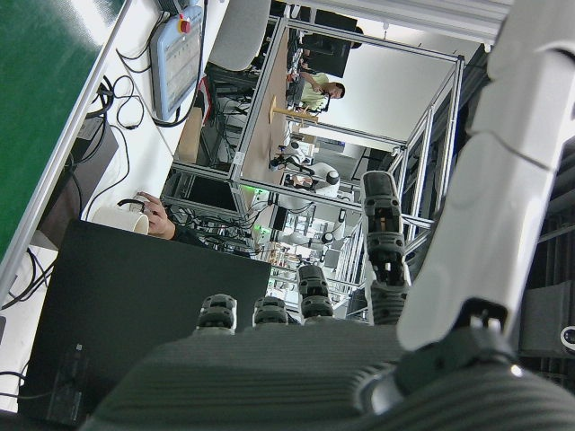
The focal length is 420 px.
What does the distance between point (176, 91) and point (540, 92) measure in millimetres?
1120

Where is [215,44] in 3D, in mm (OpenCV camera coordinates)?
(-259, -614, 1467)

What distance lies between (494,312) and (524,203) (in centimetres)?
2.1

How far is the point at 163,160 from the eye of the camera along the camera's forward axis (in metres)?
1.18

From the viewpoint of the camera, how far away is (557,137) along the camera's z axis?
0.261 feet

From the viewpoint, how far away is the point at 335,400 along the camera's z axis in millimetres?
82

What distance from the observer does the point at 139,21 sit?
894mm

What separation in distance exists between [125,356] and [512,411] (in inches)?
24.34

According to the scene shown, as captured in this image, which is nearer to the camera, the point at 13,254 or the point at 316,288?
the point at 316,288

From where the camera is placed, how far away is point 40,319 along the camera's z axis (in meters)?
0.60

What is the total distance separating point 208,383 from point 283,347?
2.0 cm

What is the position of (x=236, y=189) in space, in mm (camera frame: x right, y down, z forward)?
(-308, -170, 2472)

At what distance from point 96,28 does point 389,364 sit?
291mm

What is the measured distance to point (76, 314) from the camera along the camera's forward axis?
0.60 metres

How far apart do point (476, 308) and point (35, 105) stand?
0.26 m

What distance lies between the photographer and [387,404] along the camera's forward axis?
80 mm

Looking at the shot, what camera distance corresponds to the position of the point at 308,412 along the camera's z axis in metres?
0.08

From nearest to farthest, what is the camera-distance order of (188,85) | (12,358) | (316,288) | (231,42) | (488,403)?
(488,403) < (316,288) < (12,358) < (188,85) < (231,42)

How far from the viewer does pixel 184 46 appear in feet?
3.56

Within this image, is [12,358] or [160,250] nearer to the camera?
[160,250]

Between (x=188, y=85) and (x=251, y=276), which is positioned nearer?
(x=251, y=276)

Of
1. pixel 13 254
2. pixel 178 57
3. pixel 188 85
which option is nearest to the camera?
pixel 13 254

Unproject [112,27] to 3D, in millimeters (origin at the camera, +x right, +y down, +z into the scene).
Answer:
(-127, -138, 300)
